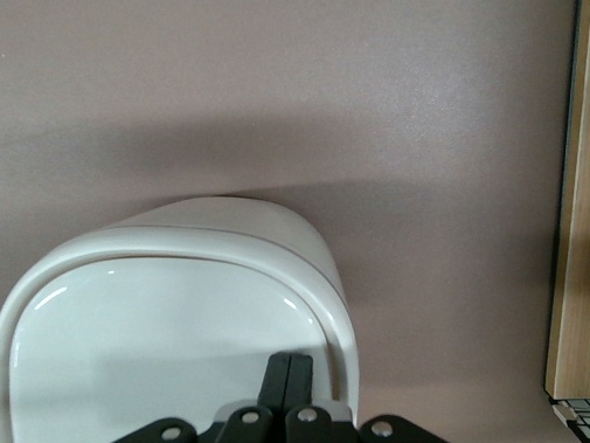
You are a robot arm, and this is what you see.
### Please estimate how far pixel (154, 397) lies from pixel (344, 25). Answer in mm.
217

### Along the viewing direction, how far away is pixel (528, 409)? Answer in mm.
303

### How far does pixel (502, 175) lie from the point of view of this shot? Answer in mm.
271

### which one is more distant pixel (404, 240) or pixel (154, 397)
pixel (404, 240)

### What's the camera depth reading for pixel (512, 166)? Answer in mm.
269

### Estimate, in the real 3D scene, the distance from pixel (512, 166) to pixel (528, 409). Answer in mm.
171

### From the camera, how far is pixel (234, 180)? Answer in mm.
282

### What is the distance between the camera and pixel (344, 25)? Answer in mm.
260

